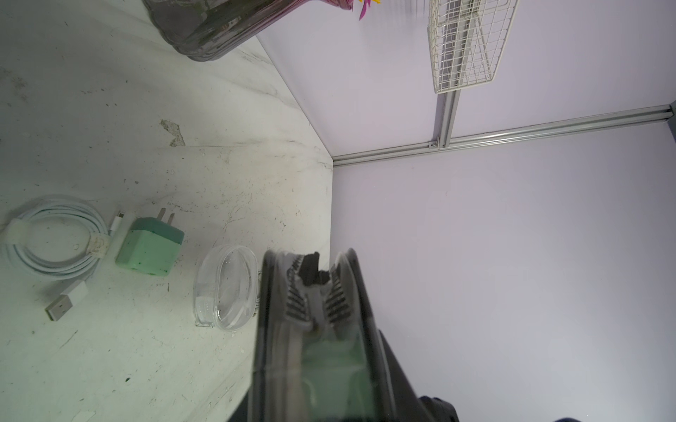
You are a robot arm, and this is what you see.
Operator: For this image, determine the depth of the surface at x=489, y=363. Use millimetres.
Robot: Approximately 635 millimetres.
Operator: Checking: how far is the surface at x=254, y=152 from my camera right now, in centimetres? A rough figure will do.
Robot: The surface at x=254, y=152 sits about 43 centimetres away.
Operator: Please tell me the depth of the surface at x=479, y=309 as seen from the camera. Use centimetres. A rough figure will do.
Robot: Depth: 67 centimetres.
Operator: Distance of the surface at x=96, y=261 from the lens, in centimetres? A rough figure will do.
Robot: That's 21 centimetres.
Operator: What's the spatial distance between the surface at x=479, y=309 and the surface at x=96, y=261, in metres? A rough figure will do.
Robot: About 0.81 metres apart.
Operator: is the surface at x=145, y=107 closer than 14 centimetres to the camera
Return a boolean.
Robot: false
